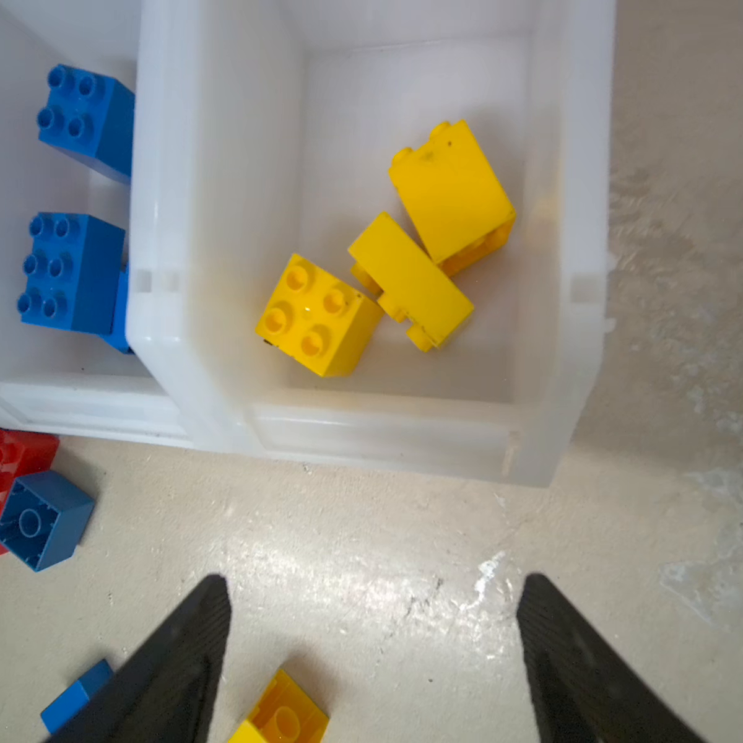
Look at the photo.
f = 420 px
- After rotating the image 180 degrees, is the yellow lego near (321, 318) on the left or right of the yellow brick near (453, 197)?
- Right.
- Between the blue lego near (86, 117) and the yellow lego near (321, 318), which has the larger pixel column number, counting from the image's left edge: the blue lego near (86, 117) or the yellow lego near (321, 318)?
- The yellow lego.
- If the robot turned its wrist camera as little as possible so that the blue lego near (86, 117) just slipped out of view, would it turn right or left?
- Right.
